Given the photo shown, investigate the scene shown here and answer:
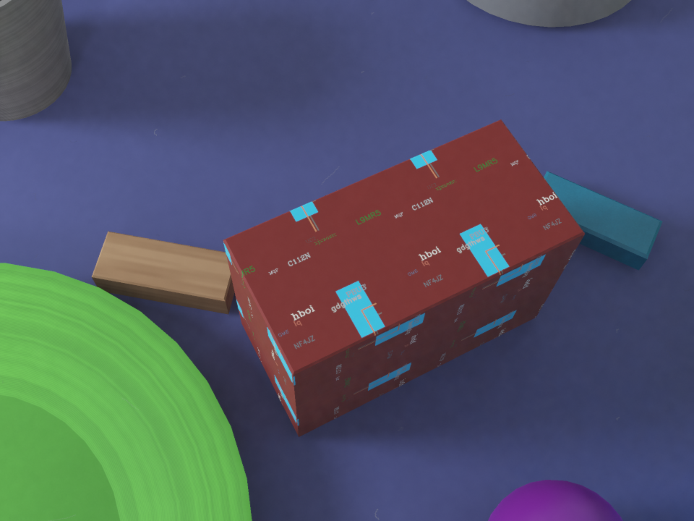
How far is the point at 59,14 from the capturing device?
406mm

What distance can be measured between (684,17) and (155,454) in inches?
14.76

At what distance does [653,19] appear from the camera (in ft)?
1.568

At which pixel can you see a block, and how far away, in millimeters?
(165, 273), 379 millimeters

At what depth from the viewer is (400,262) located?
1.016 feet

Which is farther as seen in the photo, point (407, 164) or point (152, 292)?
point (152, 292)

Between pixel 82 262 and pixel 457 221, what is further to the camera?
pixel 82 262

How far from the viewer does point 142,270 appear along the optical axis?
379 mm

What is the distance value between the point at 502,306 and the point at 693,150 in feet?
0.547

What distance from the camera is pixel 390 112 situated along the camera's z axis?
17.45 inches

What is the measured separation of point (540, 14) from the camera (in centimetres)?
46.0

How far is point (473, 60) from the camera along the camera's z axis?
46.1cm

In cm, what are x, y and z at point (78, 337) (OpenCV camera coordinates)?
(-11.8, 3.4, 36.5)

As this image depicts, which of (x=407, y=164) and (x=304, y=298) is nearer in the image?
(x=304, y=298)

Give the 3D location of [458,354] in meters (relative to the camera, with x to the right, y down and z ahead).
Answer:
(0.051, 0.043, 0.379)

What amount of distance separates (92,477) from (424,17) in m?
0.301

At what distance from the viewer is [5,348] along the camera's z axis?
1.206ft
